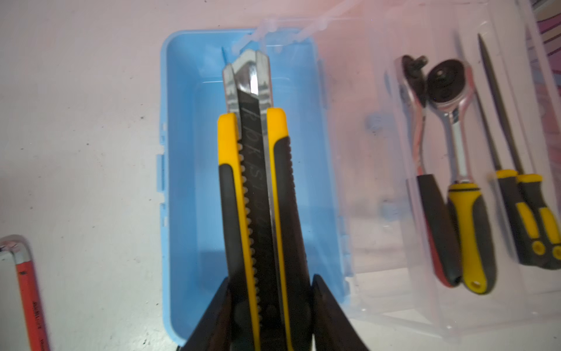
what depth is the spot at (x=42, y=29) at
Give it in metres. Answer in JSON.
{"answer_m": 0.270}
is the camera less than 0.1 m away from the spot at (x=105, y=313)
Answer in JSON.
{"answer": false}
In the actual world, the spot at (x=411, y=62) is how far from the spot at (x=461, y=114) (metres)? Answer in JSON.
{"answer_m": 0.049}
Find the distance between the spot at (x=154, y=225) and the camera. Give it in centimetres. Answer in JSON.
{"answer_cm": 23.8}
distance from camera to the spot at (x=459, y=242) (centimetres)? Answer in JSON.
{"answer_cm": 13.1}
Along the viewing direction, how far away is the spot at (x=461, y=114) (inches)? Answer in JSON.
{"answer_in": 5.4}
